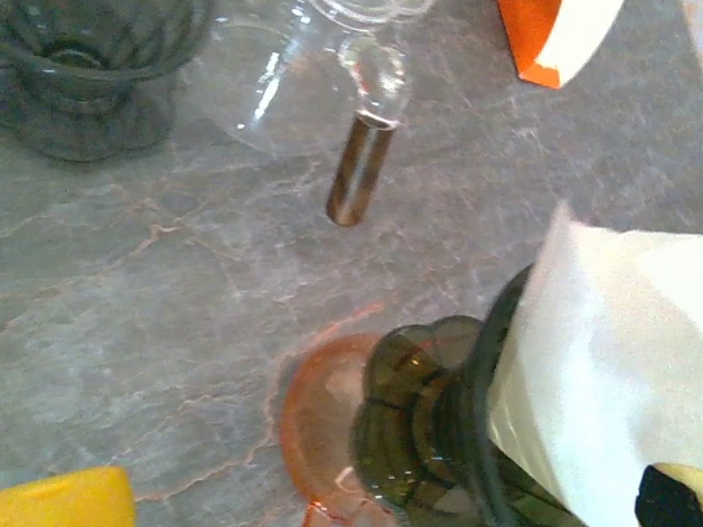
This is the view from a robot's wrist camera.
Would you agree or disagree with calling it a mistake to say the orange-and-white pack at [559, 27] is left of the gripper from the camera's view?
agree
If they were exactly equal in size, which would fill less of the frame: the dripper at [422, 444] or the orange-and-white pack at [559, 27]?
the orange-and-white pack
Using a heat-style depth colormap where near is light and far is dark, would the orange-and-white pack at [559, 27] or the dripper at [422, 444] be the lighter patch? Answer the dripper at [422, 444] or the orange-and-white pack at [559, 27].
the dripper
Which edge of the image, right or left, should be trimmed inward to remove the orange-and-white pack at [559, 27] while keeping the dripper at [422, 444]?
right
